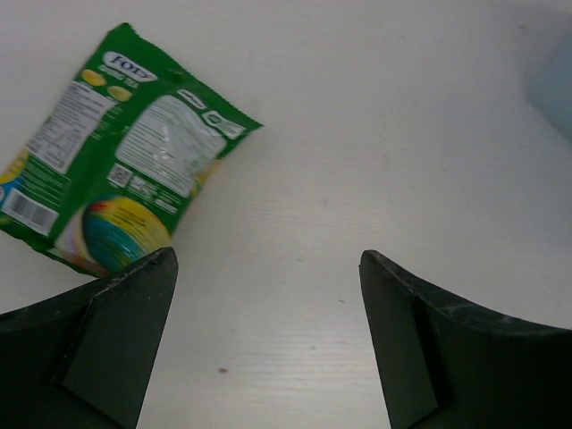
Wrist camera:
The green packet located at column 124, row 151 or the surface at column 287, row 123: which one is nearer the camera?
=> The green packet located at column 124, row 151
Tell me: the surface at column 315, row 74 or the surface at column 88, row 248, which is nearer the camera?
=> The surface at column 88, row 248
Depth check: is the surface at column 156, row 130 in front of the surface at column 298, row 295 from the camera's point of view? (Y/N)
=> Y
